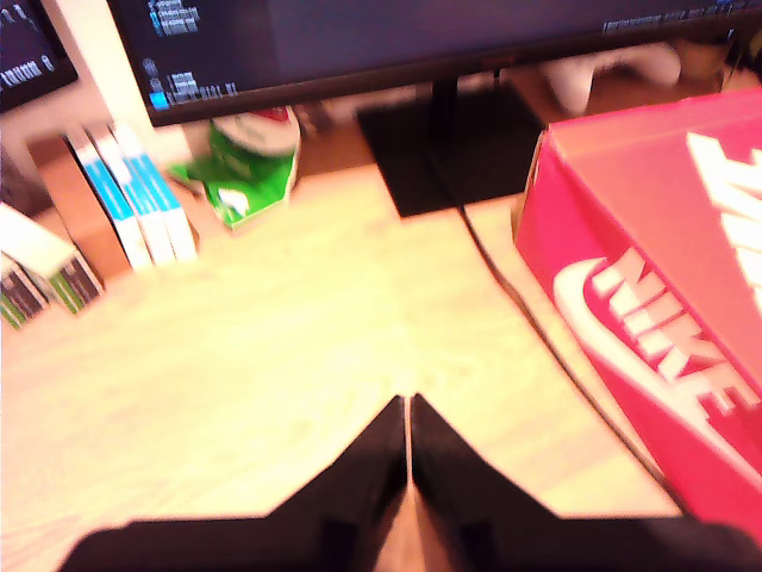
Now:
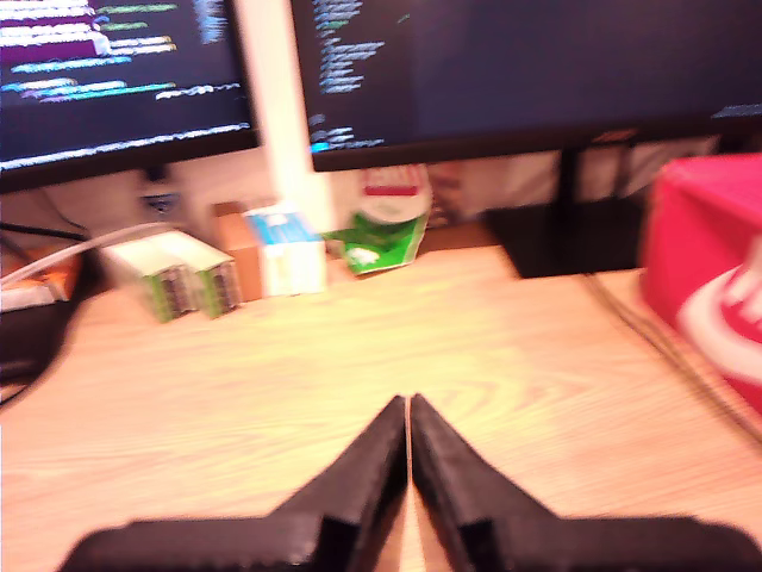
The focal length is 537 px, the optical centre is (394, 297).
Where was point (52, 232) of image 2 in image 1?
out of view
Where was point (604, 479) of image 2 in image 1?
hidden
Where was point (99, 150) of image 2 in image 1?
out of view
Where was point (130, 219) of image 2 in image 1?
out of view
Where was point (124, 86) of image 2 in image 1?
out of view
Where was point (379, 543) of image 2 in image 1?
on the gripper
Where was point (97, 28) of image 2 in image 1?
out of view
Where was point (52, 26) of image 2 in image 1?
out of view
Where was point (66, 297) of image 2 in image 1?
out of view
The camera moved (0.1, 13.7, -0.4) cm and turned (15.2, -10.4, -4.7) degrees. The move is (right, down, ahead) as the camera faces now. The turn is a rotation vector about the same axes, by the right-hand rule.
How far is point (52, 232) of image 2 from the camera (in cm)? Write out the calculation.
In image 1: out of view, so can't triangulate
Depth ~ 51.8 cm
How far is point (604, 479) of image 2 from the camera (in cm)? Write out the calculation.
In image 1: hidden, so can't triangulate
Depth ~ 28.8 cm
